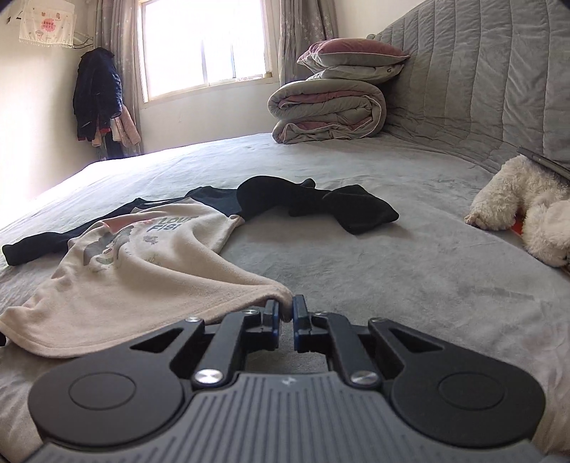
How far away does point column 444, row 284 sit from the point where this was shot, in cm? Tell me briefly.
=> About 22.0 cm from the camera.
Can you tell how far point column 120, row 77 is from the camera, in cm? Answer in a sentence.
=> I'd estimate 198.5 cm.
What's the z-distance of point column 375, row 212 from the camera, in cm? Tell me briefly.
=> 34.5 cm or so.
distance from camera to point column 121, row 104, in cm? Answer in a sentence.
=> I'd say 198.2 cm.
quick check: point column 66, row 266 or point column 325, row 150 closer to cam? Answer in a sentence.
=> Point column 66, row 266 sits closer.
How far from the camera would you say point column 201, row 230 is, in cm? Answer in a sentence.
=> I'd estimate 33.0 cm.
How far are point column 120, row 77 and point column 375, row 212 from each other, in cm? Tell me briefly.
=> approx 296.7 cm
